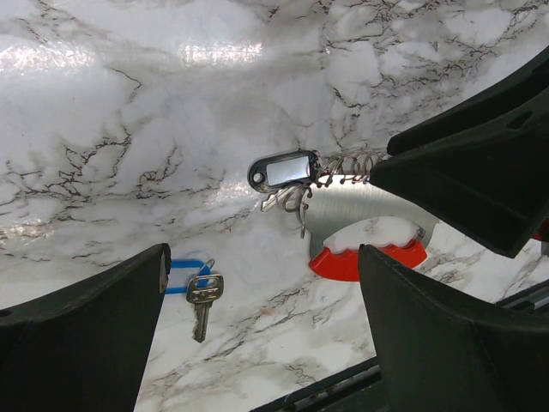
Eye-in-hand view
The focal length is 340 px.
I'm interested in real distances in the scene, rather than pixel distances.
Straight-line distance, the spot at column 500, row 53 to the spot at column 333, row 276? 23 centimetres
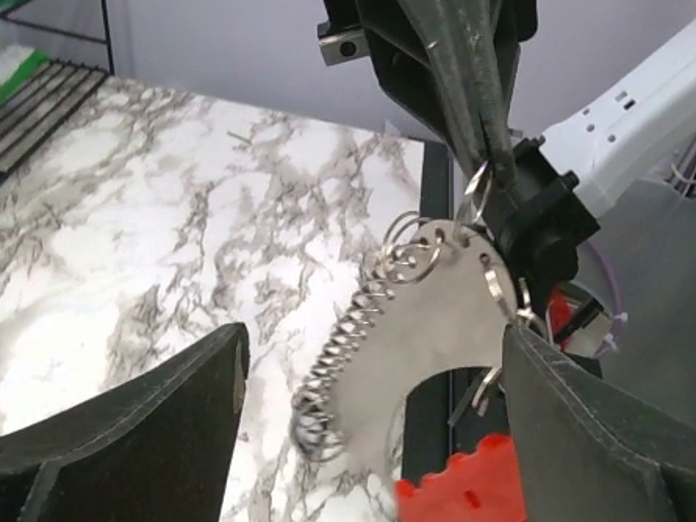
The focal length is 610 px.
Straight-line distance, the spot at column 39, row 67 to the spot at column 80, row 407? 72 centimetres
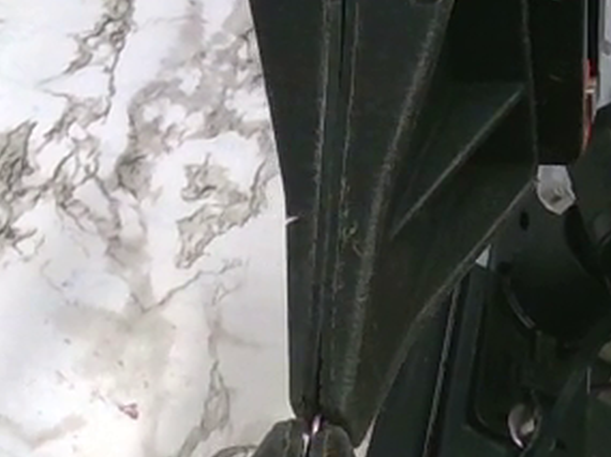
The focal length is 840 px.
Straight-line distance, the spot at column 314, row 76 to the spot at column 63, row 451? 23 centimetres
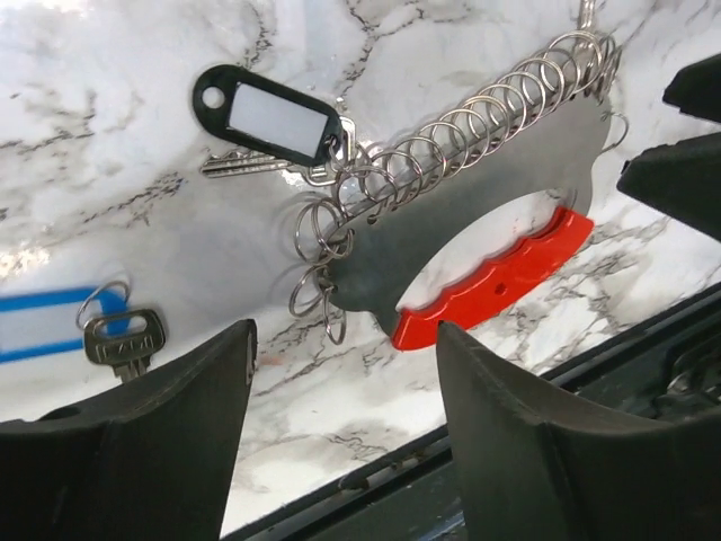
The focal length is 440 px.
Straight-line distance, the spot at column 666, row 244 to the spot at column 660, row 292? 4 centimetres
